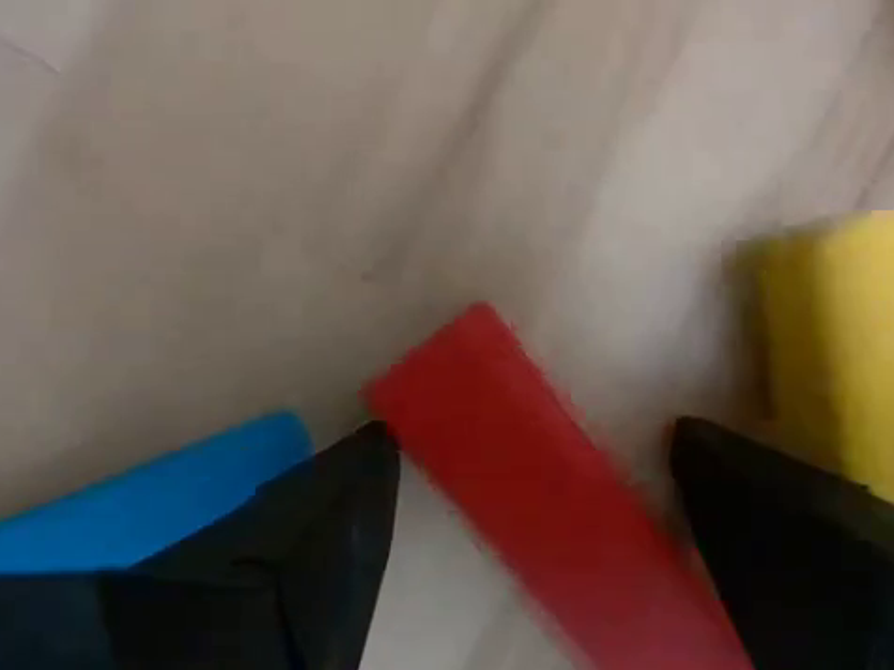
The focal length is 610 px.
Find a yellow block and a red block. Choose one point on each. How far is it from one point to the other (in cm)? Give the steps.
Yellow block: at (853, 278), depth ~ 8.7 cm
Red block: at (470, 406), depth ~ 9.8 cm
Gap across the image ~ 5.9 cm
Depth gap = 9.8 - 8.7 = 1.1 cm
Total distance = sqrt(gap across the image**2 + depth gap**2) = sqrt(5.9**2 + 1.1**2) = 6.0 cm
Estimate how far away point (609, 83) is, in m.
0.105
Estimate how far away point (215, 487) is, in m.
0.097
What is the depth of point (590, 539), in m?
0.099
